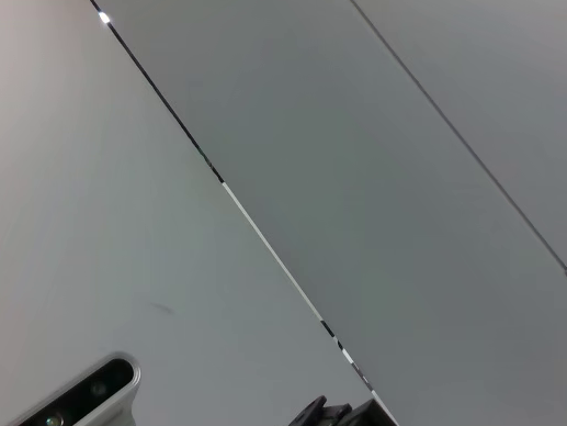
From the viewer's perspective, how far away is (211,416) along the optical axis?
78.5 centimetres

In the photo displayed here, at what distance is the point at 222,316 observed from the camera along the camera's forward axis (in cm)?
82.5

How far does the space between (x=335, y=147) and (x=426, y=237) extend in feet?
0.422

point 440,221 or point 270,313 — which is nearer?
point 440,221

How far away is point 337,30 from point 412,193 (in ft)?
0.530

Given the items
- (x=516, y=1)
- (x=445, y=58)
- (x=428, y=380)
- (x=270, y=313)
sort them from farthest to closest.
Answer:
1. (x=270, y=313)
2. (x=428, y=380)
3. (x=445, y=58)
4. (x=516, y=1)

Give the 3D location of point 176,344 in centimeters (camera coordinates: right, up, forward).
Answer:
(-13.0, -15.9, 80.2)

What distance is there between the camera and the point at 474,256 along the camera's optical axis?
23.25 inches

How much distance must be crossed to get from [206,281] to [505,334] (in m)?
0.377

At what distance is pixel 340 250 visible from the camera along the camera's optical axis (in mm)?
744

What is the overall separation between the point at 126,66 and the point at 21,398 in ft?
1.449

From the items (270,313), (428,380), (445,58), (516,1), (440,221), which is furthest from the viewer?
(270,313)

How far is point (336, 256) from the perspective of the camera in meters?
0.755

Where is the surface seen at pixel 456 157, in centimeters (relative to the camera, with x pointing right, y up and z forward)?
(14.3, 4.6, 55.4)

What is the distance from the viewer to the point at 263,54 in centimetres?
68.9

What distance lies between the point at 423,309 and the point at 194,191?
0.347 m

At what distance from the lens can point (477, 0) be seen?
47.2cm

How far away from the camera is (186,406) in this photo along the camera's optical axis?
78.2cm

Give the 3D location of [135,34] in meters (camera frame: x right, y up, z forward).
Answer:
(-0.192, 0.231, 0.874)

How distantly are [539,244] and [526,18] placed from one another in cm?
17.8

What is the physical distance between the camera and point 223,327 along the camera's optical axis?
822mm

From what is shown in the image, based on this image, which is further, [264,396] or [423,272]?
[264,396]

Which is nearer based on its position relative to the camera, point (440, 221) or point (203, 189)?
point (440, 221)
